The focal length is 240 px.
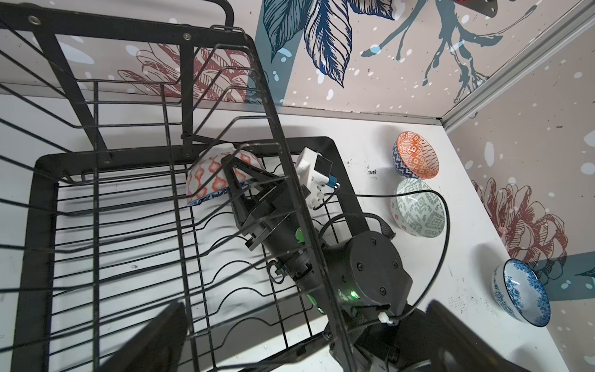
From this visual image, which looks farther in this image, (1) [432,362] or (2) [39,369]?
(2) [39,369]

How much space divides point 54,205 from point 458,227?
2.418 feet

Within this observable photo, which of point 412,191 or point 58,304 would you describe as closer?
point 58,304

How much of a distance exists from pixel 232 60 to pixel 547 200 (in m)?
0.780

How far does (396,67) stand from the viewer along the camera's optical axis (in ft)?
1.802

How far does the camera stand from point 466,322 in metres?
0.473

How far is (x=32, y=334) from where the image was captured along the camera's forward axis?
245 mm

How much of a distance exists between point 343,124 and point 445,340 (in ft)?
1.766

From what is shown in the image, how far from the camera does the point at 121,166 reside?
337 mm

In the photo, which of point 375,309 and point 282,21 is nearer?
point 375,309

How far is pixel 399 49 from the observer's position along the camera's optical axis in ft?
1.666

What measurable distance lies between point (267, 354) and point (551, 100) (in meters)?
0.783

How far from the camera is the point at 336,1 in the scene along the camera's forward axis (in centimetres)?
39.4

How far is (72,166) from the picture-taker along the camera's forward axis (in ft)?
1.006

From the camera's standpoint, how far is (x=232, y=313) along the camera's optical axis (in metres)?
0.329

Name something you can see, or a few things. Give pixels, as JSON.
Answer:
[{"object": "blue band", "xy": [199, 200]}]

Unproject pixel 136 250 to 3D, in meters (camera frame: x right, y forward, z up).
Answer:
(-0.209, 0.325, -0.077)

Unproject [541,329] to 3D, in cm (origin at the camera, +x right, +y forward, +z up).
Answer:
(53.7, 53.2, -29.4)
